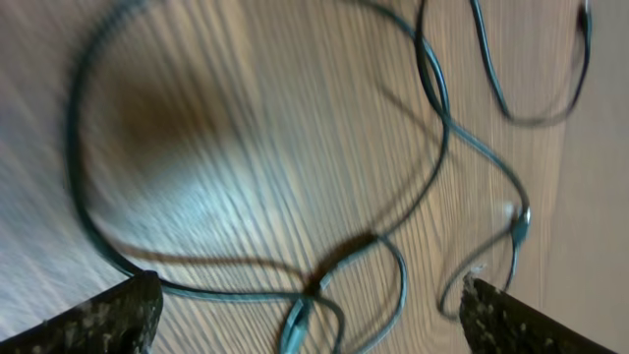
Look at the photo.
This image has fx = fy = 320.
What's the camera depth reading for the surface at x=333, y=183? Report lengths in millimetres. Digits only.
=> 196
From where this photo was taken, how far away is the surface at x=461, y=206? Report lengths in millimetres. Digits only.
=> 292
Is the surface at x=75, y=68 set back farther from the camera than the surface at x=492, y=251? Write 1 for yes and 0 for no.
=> 0
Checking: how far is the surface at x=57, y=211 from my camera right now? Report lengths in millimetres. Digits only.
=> 121
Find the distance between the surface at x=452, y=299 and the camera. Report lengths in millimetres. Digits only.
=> 327
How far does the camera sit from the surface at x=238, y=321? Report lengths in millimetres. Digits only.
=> 180
